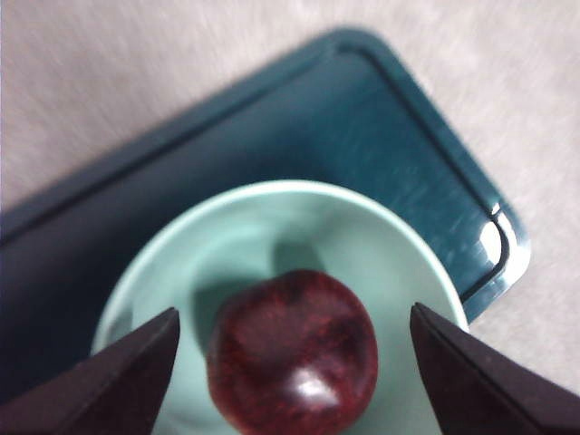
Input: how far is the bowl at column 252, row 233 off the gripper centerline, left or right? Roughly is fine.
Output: left: 2 cm
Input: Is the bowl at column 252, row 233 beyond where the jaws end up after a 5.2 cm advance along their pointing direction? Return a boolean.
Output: true
